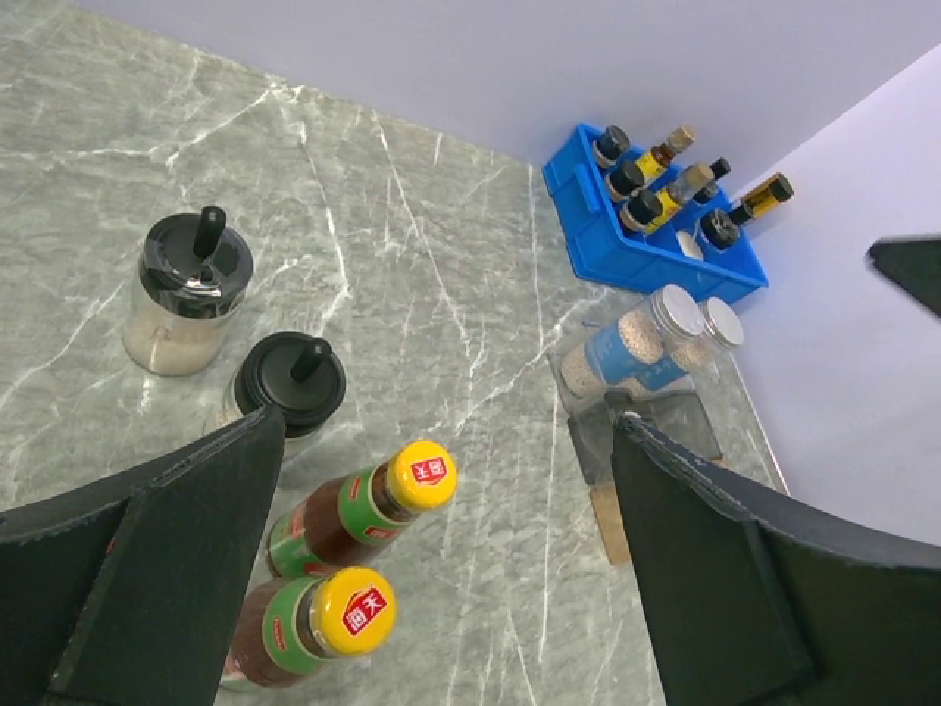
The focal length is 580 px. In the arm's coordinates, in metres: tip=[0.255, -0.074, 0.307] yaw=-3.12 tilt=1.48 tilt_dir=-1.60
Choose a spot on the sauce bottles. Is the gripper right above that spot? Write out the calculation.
Sauce bottles: pixel (358, 509)
Going straight down, the gripper lands at: (203, 601)
Offset right in the image ≈ 0.040 m
Offset up in the image ≈ 0.028 m
Image right, in the arm's axes = (cos(yaw), sin(yaw)) = (cos(-3.12), sin(-3.12)) = (-1.000, -0.022)
Image up, in the arm's axes = (-sin(yaw), cos(yaw)) = (0.022, -1.000)
Move = offset right × image right + offset up × image up = 0.040 × (-1.000, -0.022) + 0.028 × (0.022, -1.000) = (-0.039, -0.029) m
Target = tip + move = (0.255, -0.074) + (-0.039, -0.029) = (0.216, -0.103) m
Distance to move = √((-0.039)² + (-0.029)²) = 0.049 m
Lined up (within 0.02 m)? 0.049 ≥ 0.02, so no
